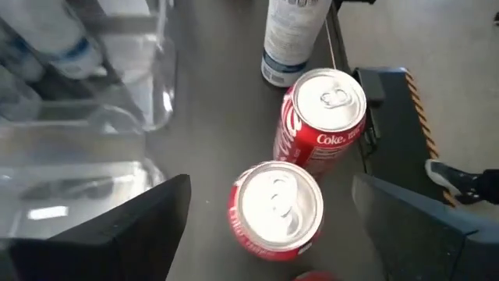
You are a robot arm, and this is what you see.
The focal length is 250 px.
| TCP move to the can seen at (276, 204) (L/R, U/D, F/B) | Right: 1 centimeter, down: 4 centimeters and forward: 4 centimeters. |
